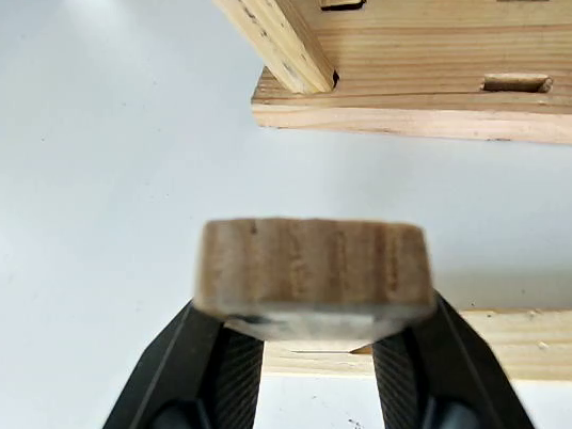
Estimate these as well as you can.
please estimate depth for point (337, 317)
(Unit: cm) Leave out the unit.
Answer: 5.9
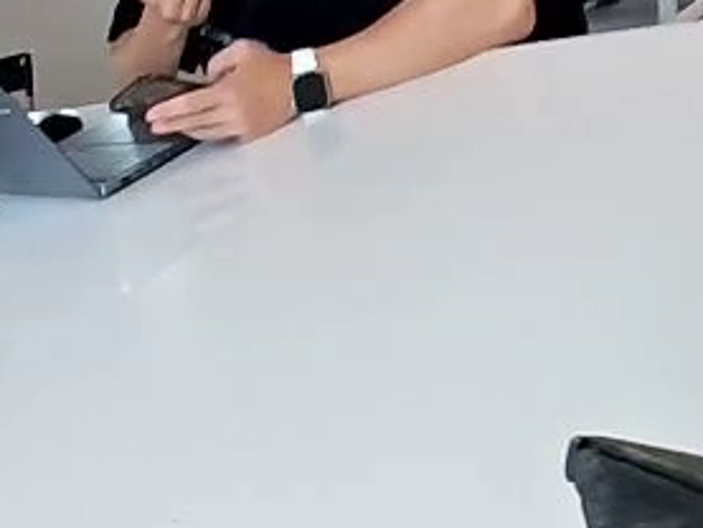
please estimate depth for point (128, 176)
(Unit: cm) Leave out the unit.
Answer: 84.4
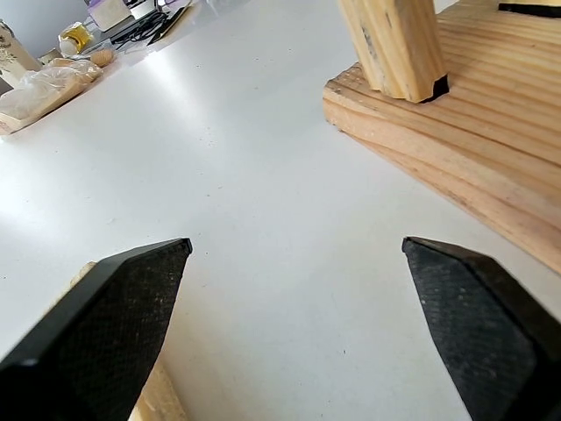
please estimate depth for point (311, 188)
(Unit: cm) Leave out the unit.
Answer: 16.0
